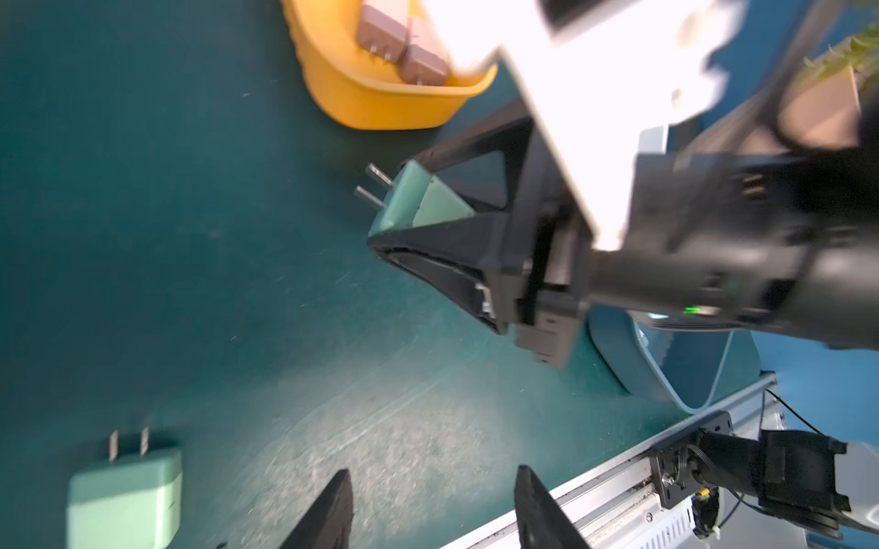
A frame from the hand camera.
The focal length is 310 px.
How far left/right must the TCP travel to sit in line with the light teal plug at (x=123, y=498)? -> That's 16.3 cm to the left.
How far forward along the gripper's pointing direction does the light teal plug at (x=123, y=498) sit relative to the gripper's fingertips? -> Roughly 3.4 cm ahead of the tips.
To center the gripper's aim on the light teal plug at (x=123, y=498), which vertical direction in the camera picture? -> Move the hand down.
